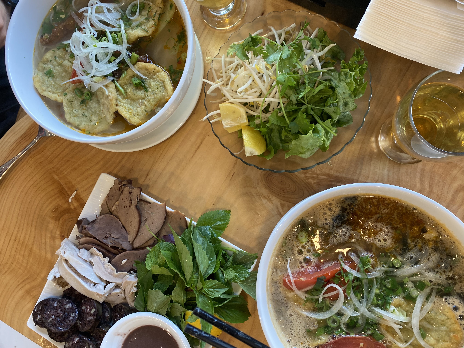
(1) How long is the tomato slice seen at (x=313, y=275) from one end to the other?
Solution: 0.082 metres
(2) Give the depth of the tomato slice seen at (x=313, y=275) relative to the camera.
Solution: 0.446 metres
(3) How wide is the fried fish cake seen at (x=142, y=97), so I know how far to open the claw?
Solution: 0.069 metres
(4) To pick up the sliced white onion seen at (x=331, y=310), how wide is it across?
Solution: 0.033 metres
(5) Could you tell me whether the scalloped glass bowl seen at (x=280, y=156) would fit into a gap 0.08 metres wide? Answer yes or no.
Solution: no
